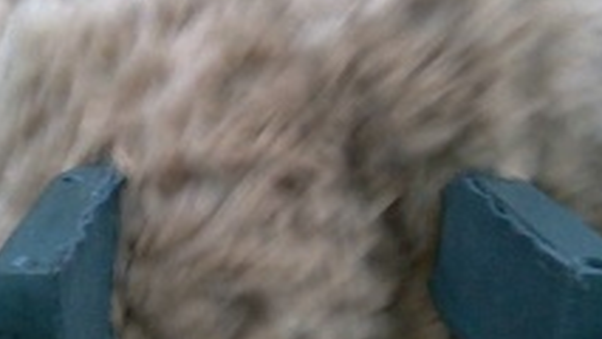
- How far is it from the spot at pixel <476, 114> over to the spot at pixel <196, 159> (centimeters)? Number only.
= 4
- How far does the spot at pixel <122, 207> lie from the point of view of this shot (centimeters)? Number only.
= 9
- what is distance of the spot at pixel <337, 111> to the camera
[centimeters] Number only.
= 10
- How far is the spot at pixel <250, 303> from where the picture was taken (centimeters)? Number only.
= 9
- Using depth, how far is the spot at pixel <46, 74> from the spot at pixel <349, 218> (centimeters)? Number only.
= 6
